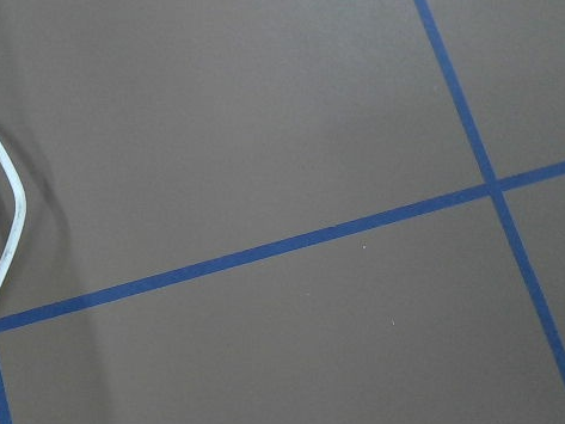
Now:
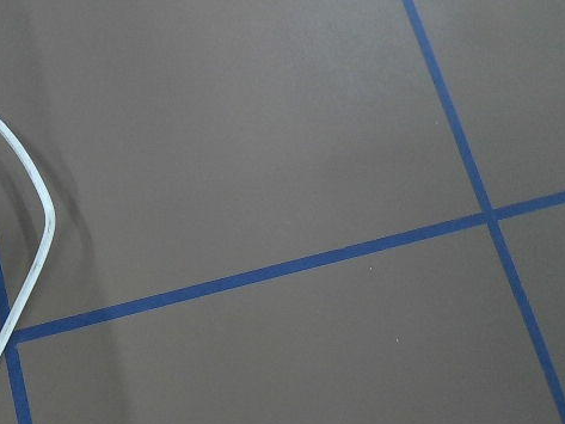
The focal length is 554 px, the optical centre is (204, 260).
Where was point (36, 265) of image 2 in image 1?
[7, 252]
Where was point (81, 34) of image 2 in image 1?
[53, 7]
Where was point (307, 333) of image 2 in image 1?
[296, 317]
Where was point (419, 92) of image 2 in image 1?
[416, 56]
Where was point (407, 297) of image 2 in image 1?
[404, 277]
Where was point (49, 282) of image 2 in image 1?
[24, 270]
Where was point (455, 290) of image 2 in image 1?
[456, 268]
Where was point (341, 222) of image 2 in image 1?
[331, 198]
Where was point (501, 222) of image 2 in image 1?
[505, 194]
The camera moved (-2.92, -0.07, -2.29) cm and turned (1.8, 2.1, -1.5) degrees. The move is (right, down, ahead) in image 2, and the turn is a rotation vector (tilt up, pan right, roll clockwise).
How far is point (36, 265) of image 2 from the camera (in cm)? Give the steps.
Match in image 1: (7, 252)
Lens distortion: small
With the camera's turn undone = (7, 252) rotated by (-1.8, -2.1, 1.5) degrees = (-16, 264)
Shift in x = -16 - 36 = -52 px
Pixels from centre = -16 - 204 = -220 px
Depth = (focal length * move right - pixels from centre * move ahead) / shift = (554 * (-2.92) - (-220) * (-2.29)) / (-52) = (-1617.68 - 503.8) / (-52) = -2121.48 / (-52) = 40.8 cm
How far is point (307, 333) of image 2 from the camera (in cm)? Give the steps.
Match in image 1: (296, 317)
Lens distortion: small
With the camera's turn undone = (296, 317) rotated by (-1.8, -2.1, 1.5) degrees = (274, 336)
Shift in x = 274 - 307 = -33 px
Pixels from centre = 274 - 204 = 70 px
Depth = (focal length * move right - pixels from centre * move ahead) / shift = (554 * (-2.92) - 70 * (-2.29)) / (-33) = (-1617.68 - (-160.3)) / (-33) = -1457.38 / (-33) = 44.2 cm
